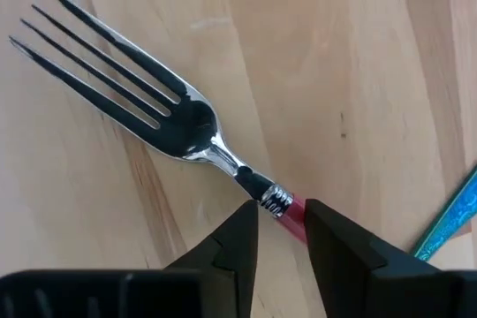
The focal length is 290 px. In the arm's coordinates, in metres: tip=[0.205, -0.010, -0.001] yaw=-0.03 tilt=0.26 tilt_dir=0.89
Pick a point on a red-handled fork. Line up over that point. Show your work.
Red-handled fork: pixel (189, 128)
Spot straight below the gripper: (282, 204)
Error right in the image ≈ -0.036 m
Error up in the image ≈ 0.030 m
Image right, in the arm's axes = (cos(yaw), sin(yaw)) = (cos(-0.03), sin(-0.03)) = (1.000, -0.030)
Image up, in the arm's axes = (-sin(yaw), cos(yaw)) = (0.030, 1.000)
Move = error right × image right + error up × image up = -0.036 × (1.000, -0.030) + 0.030 × (0.030, 1.000) = (-0.035, 0.031) m
Goal = tip + move = (0.205, -0.010) + (-0.035, 0.031) = (0.170, 0.021) m
Distance to move = √((-0.035)² + 0.031²) = 0.047 m
Already lined up (within 0.02 m)? 0.047 ≥ 0.02, so no
